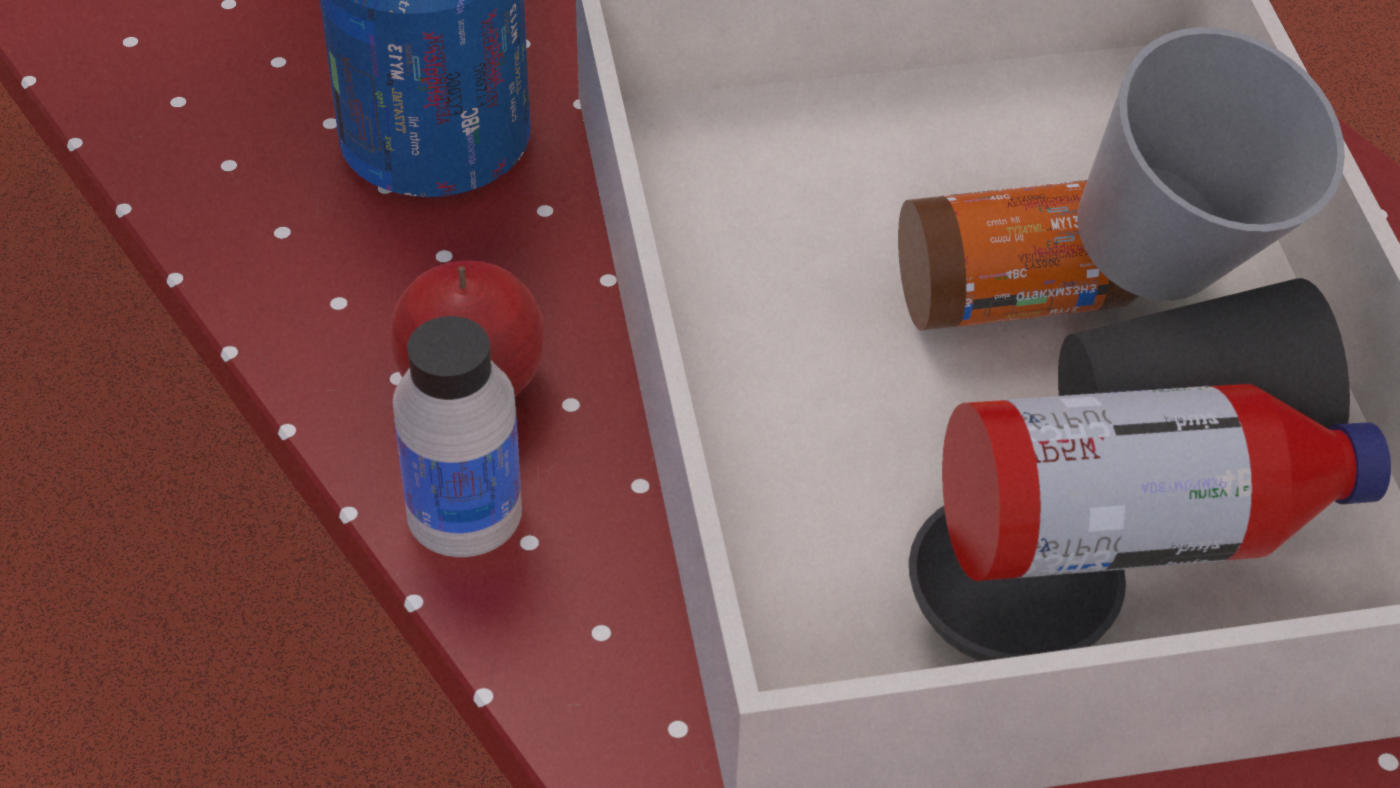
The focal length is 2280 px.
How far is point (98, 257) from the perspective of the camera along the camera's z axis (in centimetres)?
193.6

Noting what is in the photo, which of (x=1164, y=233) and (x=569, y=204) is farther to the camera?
(x=569, y=204)

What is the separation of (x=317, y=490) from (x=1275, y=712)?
0.381 metres

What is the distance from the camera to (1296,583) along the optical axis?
885 millimetres

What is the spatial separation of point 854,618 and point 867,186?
241 mm

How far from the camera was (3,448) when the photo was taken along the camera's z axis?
179.4 cm

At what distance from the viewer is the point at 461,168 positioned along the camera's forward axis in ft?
3.305

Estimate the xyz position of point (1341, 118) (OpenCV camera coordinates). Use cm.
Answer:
(58.5, -25.1, 208.2)

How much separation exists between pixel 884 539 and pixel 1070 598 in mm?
76

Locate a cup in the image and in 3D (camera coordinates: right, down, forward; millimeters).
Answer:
(1213, 155), at (211, -98, 936)

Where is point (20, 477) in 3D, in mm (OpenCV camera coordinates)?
(-529, 65, 1774)

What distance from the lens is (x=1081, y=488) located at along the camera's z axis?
31.36 inches

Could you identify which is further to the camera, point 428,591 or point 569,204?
point 569,204

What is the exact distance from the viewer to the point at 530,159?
1.042 metres

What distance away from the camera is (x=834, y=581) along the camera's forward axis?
88.1 centimetres

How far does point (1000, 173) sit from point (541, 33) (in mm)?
235

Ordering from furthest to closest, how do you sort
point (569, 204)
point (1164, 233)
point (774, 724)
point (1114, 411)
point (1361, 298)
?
point (569, 204)
point (1361, 298)
point (1164, 233)
point (1114, 411)
point (774, 724)

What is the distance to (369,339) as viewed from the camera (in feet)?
3.169
